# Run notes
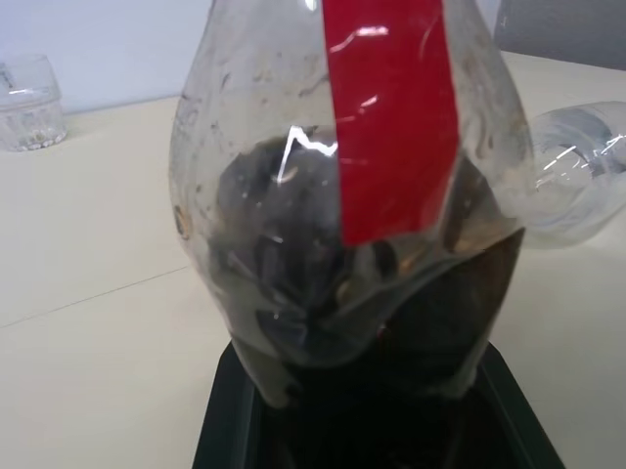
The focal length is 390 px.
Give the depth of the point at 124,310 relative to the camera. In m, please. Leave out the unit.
0.195

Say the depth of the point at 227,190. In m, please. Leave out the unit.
0.141

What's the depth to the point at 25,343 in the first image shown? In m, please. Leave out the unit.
0.180

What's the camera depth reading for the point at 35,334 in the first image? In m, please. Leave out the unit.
0.184

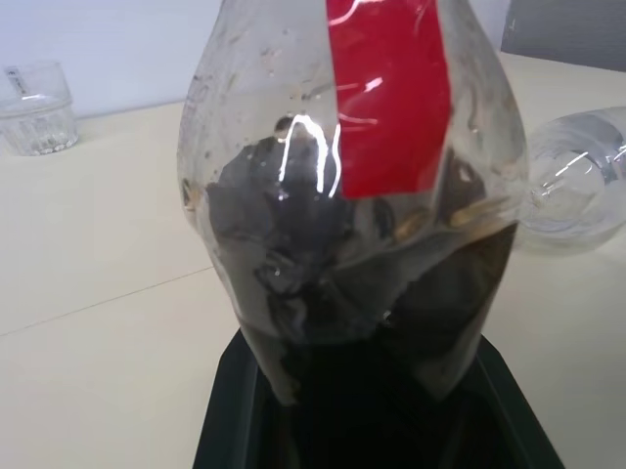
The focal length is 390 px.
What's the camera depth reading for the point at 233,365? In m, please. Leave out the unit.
0.069

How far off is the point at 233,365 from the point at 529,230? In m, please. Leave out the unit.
0.220

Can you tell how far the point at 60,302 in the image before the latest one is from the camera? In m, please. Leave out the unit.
0.202

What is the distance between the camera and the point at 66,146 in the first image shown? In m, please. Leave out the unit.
0.397

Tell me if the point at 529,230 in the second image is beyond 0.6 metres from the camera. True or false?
false

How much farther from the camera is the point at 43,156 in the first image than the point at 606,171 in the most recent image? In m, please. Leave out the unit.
0.160

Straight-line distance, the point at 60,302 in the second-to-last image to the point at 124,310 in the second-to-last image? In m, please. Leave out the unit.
0.039

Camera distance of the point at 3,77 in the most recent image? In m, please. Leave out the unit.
0.410

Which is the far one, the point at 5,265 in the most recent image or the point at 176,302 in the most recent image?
point at 5,265 in the most recent image

